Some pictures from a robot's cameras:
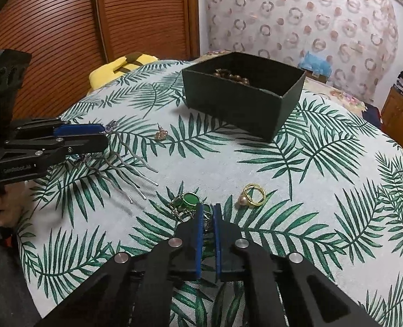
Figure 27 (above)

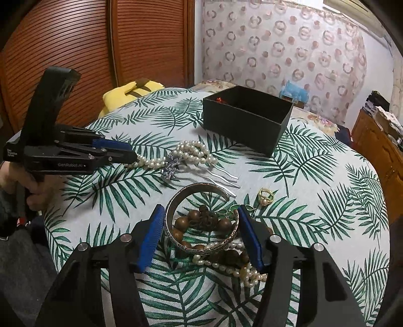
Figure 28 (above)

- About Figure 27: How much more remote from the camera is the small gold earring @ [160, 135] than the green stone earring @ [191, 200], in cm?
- 5 centimeters
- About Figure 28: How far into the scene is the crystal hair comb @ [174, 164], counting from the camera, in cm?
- 19 centimeters
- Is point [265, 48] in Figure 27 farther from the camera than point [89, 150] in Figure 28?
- yep
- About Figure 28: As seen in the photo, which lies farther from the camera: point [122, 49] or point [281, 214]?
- point [122, 49]
